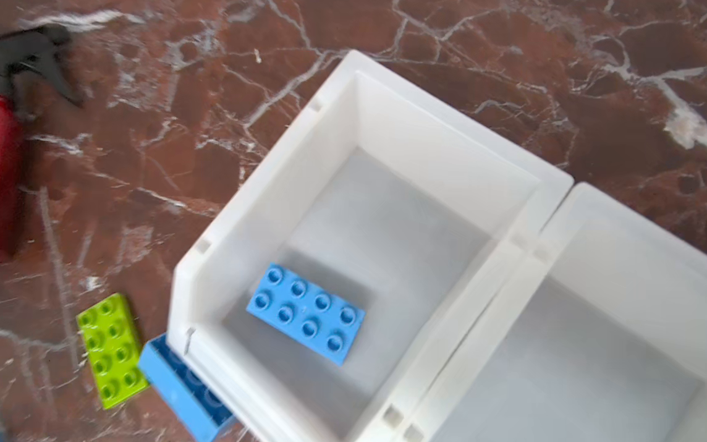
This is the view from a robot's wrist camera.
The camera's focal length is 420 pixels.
depth of point (354, 59) (centimetres) = 22.4
d(point (580, 194), point (343, 368)) (centimetres) = 14.6
Euclidean point (652, 177)–the containers at (455, 119) (centimetres) = 14.7
shallower of the containers at (455, 119) and point (330, 156) = containers at (455, 119)
distance camera to point (343, 368) (centimetres) = 25.0
camera depth of point (433, 316) (centimetres) = 24.5
